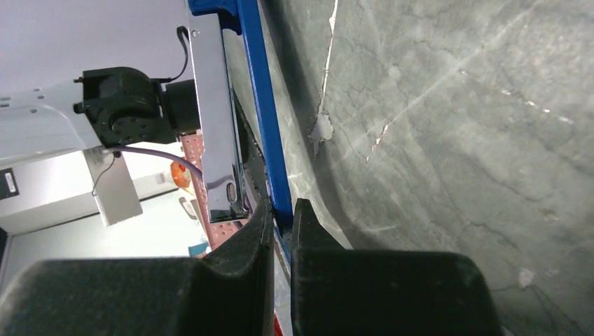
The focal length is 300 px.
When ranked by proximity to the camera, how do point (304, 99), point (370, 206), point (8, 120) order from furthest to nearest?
point (8, 120) → point (304, 99) → point (370, 206)

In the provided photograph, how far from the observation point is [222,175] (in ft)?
0.47

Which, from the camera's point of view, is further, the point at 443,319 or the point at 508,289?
the point at 508,289

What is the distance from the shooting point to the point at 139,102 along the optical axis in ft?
1.07

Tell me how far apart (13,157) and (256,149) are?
0.870 ft

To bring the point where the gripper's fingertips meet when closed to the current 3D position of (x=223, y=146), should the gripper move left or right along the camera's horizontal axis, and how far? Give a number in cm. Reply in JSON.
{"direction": "left", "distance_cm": 3.1}

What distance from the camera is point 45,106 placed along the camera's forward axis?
12.06 inches

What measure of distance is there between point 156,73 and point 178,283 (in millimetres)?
712

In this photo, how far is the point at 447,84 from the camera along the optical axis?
0.203 feet

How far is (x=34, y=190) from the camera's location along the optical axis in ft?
9.24

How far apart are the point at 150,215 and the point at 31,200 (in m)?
1.04

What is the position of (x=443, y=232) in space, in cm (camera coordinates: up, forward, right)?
(-1.7, 7.6, 3.6)

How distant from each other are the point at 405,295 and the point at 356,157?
80 mm

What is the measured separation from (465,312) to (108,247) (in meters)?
3.76

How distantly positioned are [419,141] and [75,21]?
656 millimetres

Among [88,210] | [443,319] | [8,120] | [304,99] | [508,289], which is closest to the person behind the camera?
[443,319]

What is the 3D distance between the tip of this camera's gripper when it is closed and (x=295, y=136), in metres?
0.04

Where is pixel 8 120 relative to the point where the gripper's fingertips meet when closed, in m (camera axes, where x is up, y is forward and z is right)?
(0.065, 0.149, -0.285)

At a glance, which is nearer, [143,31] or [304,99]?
[304,99]

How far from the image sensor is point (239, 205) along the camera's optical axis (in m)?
0.14

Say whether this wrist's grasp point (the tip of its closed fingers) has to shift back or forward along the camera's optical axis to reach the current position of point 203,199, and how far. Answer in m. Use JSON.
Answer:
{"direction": "forward", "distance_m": 0.462}

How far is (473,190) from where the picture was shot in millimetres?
64

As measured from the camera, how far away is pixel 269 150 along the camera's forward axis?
4.97 inches

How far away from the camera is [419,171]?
7.8 centimetres

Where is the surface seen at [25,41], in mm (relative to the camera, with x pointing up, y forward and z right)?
(211, 508, -467)

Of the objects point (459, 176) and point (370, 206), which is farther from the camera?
point (370, 206)

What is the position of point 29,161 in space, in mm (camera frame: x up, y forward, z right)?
(6, 336, -305)
